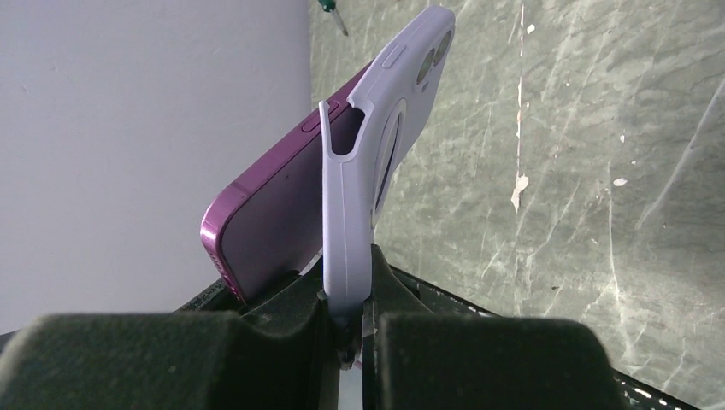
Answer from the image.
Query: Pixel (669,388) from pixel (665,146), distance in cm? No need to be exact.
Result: 15 centimetres
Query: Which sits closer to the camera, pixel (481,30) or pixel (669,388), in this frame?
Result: Pixel (669,388)
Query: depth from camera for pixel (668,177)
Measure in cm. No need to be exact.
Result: 22 centimetres
